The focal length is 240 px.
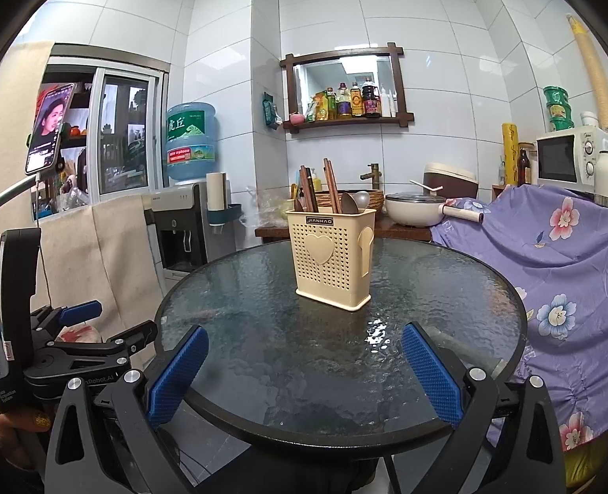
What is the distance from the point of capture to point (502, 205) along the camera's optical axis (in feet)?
2.85

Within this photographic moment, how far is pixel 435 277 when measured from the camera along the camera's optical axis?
0.47 m

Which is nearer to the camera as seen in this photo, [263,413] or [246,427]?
[246,427]

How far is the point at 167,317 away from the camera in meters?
0.38

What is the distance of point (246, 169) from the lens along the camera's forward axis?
113.5 centimetres

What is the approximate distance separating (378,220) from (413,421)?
1.03 meters

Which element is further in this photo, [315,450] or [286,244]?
[286,244]

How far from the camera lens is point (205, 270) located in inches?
24.20

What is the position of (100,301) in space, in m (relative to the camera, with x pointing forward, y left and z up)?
(0.760, 0.891, -0.228)

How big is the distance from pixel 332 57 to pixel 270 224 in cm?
111.8

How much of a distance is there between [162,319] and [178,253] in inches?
33.08

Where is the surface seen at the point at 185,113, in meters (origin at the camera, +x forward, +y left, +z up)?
(0.897, 0.547, 0.619)

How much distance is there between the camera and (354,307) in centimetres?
37.7

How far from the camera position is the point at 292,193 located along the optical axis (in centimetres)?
145.3

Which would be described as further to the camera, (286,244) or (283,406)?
(286,244)

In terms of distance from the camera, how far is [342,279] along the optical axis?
37.4 cm

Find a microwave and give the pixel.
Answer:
[570, 159]

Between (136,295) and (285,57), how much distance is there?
167.9cm

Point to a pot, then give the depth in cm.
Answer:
[410,209], 90.3 cm
